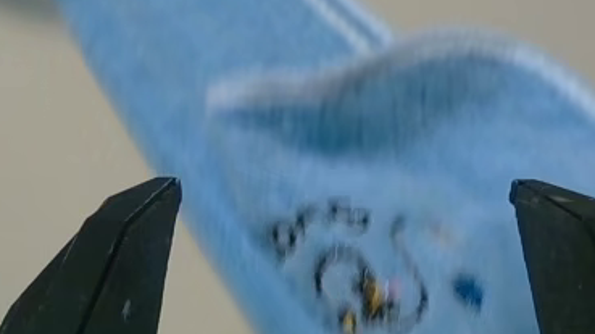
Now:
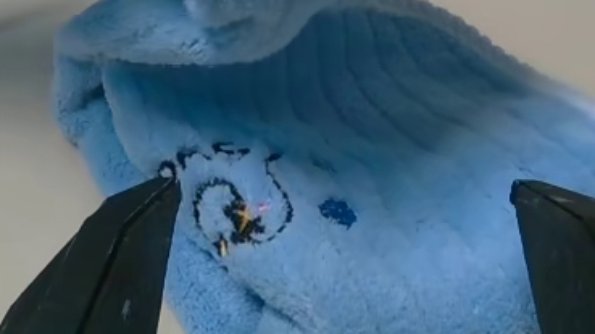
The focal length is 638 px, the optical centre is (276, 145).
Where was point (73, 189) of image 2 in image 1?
hidden
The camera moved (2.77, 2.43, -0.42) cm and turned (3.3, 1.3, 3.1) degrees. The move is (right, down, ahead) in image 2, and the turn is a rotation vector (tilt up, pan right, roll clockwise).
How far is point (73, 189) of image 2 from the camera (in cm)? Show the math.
Match in image 1: hidden, so can't triangulate
Estimated depth ≈ 22.7 cm
